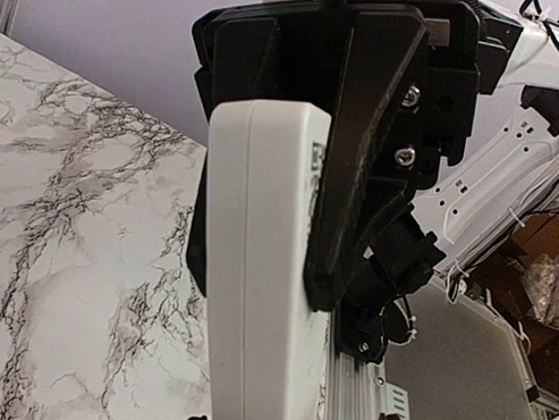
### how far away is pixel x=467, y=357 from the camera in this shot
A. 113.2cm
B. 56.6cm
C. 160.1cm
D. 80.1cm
B

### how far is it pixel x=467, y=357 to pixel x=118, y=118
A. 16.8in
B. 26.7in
B

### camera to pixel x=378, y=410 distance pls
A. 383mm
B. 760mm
A

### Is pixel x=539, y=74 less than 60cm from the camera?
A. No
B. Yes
B

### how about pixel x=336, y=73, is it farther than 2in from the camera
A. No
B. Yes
B

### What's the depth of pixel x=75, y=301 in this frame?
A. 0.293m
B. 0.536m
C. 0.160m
A

